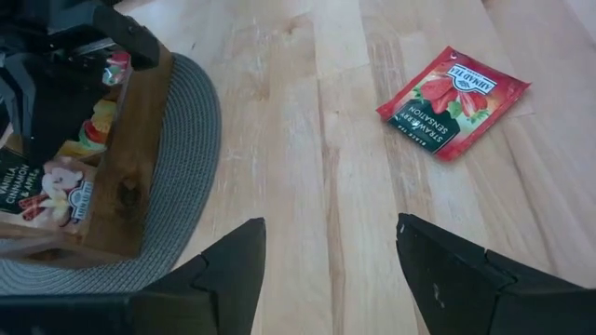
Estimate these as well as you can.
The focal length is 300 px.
Work out how far the red tea sachet near x=453, y=100 is from the camera's viewpoint. 8 in
I'm wondering whether the red tea sachet near x=453, y=100 is less wide than 4 in. True or false? true
